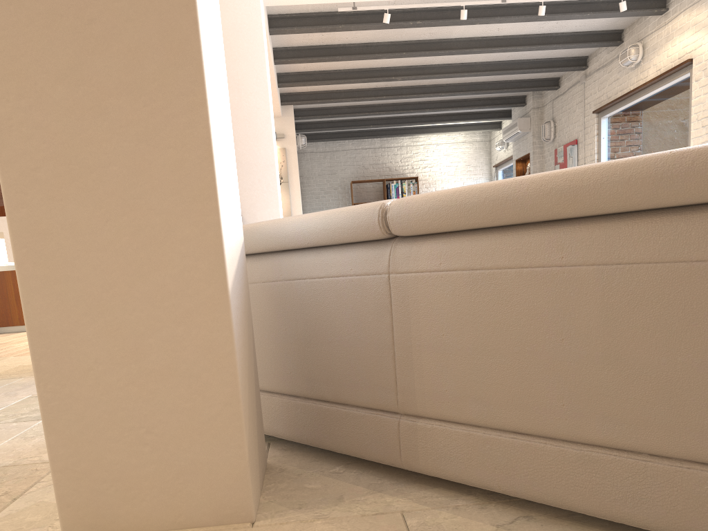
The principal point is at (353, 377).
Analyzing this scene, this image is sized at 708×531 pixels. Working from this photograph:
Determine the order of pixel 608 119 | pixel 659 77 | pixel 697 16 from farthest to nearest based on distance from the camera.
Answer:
pixel 608 119 > pixel 659 77 > pixel 697 16

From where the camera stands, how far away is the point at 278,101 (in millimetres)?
7867

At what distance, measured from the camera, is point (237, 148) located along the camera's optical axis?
4789 mm

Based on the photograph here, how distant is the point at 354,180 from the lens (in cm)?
1214

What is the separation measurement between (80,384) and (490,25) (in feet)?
22.6

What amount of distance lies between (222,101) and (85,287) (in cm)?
60

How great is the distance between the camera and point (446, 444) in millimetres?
1460

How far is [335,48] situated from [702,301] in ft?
22.7

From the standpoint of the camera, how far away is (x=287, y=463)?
6.07 feet

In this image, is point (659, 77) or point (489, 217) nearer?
point (489, 217)

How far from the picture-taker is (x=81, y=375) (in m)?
1.34

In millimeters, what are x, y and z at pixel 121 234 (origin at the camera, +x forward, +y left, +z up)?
(1293, 499, 307)

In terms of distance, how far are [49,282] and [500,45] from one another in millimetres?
7169

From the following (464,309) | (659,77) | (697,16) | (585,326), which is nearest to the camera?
(585,326)

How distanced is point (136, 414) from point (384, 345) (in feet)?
2.04

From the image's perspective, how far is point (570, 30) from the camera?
692 cm

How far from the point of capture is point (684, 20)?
5.94 metres

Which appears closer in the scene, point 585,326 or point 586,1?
point 585,326

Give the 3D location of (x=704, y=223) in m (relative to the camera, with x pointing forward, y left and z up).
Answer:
(0.99, -0.58, 0.25)

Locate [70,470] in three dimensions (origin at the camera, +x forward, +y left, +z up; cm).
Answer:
(138, 65, -21)

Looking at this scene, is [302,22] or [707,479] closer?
[707,479]

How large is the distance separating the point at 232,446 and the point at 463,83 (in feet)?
28.7

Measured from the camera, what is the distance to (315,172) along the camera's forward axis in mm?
12055
